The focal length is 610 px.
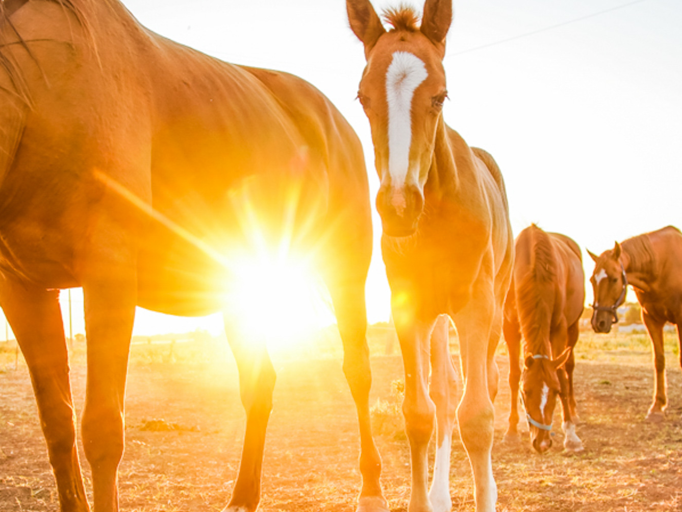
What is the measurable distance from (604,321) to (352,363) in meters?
6.76

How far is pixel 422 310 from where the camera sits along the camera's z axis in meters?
3.65

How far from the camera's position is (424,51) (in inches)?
126

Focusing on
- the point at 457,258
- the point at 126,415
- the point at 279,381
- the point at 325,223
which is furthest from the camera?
the point at 279,381

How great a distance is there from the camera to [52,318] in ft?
10.5

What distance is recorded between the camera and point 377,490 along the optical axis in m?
4.39

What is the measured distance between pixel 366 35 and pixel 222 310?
2.18 metres

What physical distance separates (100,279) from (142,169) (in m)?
0.59

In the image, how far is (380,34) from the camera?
11.5 ft

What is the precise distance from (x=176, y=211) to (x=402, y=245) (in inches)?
51.1

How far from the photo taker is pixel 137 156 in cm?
291

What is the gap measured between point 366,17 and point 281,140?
116cm

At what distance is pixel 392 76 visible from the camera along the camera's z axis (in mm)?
3066

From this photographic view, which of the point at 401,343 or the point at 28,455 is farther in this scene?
the point at 28,455

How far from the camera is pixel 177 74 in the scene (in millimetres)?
3534

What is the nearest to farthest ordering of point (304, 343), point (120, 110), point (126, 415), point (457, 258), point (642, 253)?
point (120, 110), point (457, 258), point (126, 415), point (642, 253), point (304, 343)

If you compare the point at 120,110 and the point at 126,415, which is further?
the point at 126,415

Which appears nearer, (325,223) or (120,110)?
(120,110)

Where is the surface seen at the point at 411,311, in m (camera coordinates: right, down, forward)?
(0.42, 0.33, 3.63)

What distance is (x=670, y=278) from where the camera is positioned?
11161 mm

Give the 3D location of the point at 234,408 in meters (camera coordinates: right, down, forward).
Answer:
(-1.86, 2.67, 10.72)

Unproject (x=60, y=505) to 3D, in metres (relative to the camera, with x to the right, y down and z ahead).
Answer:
(-1.42, 1.26, 3.08)

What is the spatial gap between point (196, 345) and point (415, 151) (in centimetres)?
3796
